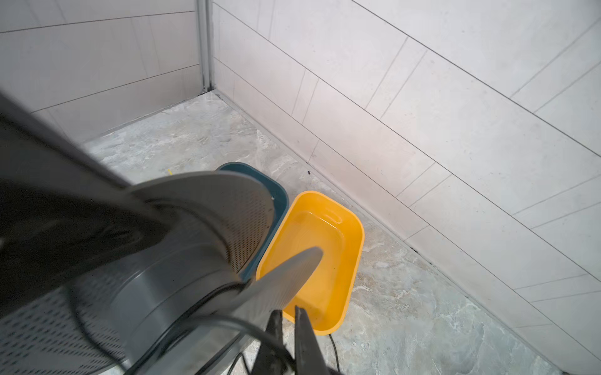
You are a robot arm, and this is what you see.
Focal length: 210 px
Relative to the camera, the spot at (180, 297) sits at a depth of 0.123 m.
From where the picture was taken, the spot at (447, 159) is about 0.410 m away.
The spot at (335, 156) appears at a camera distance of 0.560 m.
